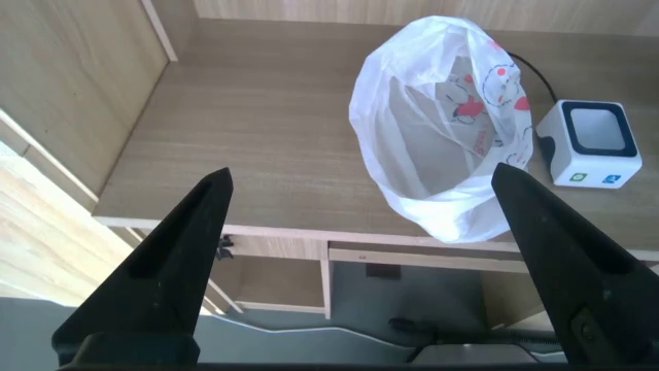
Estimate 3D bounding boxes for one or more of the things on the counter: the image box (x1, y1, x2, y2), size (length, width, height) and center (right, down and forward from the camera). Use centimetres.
white plastic bag: [349, 16, 532, 242], [30.9, 23.2, 11.4], [14.8, -8.1, 46.3] cm

